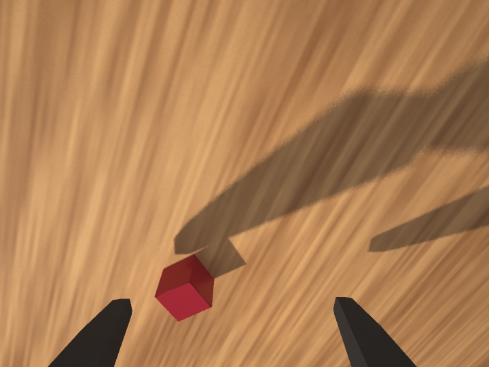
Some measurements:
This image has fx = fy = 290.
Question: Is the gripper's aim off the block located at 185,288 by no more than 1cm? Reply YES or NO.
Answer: NO

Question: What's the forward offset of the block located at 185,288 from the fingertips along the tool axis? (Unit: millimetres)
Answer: 5mm

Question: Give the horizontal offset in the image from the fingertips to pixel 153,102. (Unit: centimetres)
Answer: Left: 3.1cm

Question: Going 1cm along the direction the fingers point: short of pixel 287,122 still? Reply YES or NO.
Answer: YES

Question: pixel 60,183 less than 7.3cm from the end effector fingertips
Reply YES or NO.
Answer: NO

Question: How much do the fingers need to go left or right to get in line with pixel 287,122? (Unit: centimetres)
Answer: Right: 2.4cm

